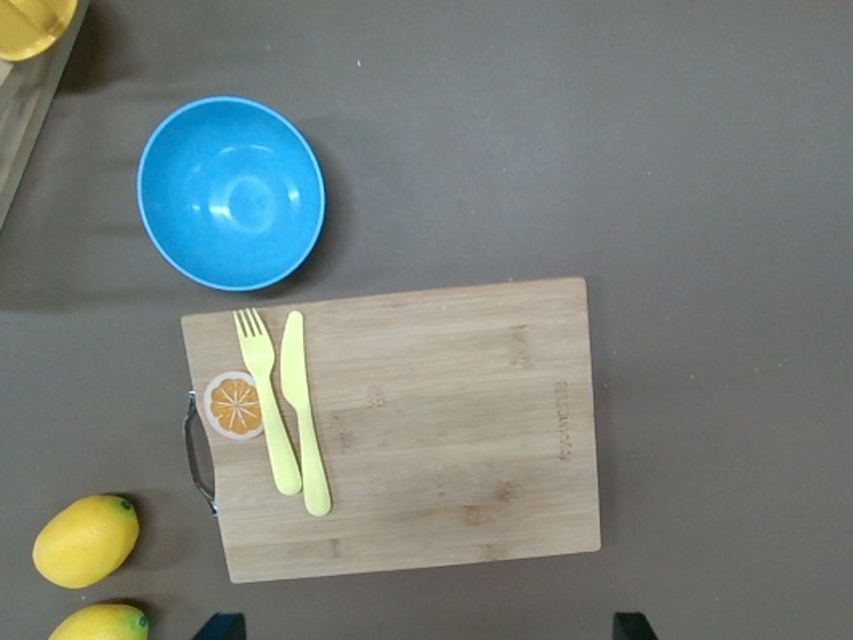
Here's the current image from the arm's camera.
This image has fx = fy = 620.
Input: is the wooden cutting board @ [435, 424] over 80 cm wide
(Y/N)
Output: N
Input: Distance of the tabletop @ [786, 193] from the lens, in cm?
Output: 50.1
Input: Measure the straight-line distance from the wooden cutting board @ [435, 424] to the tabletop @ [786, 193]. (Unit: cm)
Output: 34.3
